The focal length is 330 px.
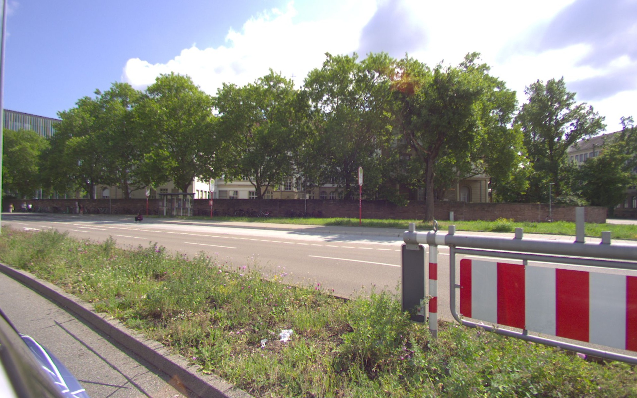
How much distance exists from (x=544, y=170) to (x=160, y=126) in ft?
187

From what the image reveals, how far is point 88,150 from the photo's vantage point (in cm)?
4008

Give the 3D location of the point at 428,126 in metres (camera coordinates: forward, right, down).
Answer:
(20.31, 7.08, -4.27)

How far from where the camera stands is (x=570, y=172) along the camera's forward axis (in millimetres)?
50033

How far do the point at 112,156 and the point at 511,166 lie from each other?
146 feet

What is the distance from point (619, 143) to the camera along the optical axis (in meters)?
45.6

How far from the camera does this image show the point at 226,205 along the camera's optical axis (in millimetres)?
42393

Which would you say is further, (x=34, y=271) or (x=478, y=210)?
(x=478, y=210)

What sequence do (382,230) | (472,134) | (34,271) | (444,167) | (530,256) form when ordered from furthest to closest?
(444,167)
(472,134)
(382,230)
(530,256)
(34,271)

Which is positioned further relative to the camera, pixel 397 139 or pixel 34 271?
pixel 397 139

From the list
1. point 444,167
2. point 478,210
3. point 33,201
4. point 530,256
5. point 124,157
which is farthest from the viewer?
point 33,201

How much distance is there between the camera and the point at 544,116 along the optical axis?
50.8 metres

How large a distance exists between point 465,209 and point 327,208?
16.1 meters

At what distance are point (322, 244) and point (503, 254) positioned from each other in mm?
6110

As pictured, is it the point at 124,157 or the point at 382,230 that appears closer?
the point at 382,230

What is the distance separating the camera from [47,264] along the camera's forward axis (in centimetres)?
661

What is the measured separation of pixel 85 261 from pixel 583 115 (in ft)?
208

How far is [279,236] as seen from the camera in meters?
17.0

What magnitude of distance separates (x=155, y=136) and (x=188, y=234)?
83.3ft

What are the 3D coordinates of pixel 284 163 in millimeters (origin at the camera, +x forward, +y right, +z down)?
(35883, -3151, -3608)

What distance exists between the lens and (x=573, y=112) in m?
49.9

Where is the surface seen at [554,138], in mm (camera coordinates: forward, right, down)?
(51311, 37344, -8961)

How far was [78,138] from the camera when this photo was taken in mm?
45172
